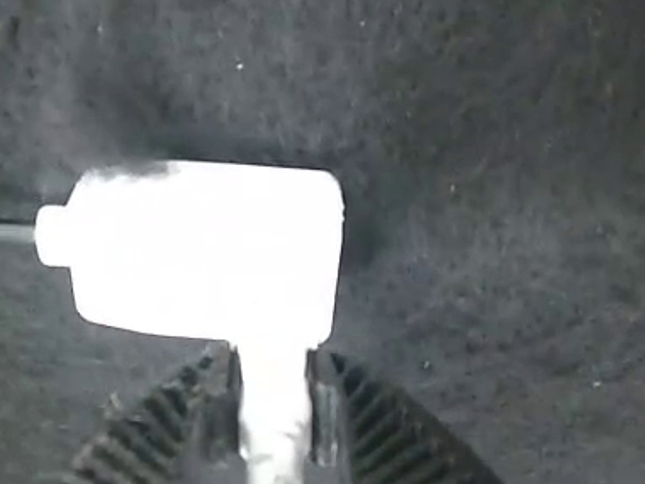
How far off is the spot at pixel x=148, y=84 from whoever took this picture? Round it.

That's 14 cm.

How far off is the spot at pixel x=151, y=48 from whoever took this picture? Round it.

That's 13 cm.

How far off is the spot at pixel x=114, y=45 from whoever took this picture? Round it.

That's 13 cm.

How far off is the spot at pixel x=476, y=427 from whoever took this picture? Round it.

That's 18 cm.

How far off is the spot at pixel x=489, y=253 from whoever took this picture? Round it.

That's 16 cm.

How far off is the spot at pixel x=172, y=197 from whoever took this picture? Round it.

That's 14 cm.

